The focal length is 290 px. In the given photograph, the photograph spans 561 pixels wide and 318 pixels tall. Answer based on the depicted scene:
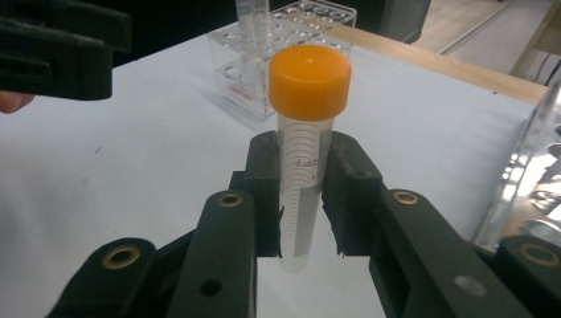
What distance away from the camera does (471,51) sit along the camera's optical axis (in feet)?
6.246

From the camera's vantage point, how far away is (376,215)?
75 mm

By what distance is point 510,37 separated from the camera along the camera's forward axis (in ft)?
6.736

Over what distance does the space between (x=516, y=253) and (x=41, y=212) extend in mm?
296

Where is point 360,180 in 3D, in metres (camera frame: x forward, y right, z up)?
(0.073, 0.020, -0.006)

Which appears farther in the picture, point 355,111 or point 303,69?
point 355,111

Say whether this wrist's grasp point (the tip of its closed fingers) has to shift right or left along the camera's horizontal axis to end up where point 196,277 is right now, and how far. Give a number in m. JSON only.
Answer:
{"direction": "left", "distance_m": 0.023}

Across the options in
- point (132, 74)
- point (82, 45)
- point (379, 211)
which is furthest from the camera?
point (132, 74)

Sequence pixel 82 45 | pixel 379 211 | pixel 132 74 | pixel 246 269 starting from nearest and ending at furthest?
pixel 246 269 < pixel 379 211 < pixel 82 45 < pixel 132 74

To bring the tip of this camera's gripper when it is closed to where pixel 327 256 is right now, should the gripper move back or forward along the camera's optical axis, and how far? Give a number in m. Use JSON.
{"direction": "forward", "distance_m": 0.089}

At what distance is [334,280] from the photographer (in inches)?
7.46

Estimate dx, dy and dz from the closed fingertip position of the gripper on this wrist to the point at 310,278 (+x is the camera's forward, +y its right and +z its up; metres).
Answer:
(0.078, 0.011, -0.073)

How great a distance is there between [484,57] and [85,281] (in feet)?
7.681

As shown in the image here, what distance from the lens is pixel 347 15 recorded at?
329mm

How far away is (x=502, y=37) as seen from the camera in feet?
6.748

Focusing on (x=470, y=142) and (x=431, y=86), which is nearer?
(x=470, y=142)

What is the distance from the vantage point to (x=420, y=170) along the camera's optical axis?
25.6cm

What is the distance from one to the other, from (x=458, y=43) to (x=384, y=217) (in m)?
2.422

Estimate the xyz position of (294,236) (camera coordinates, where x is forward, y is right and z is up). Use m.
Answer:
(0.096, 0.005, -0.026)

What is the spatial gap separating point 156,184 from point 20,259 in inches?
4.00

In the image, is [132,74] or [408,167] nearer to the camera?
[408,167]

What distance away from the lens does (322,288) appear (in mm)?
186

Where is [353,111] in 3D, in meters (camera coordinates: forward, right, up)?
(0.317, 0.081, 0.051)

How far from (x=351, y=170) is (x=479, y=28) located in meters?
2.777

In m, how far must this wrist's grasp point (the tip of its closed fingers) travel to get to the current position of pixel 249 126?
0.198

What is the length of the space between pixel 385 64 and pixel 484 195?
0.736 feet

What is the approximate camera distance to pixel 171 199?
0.778 ft
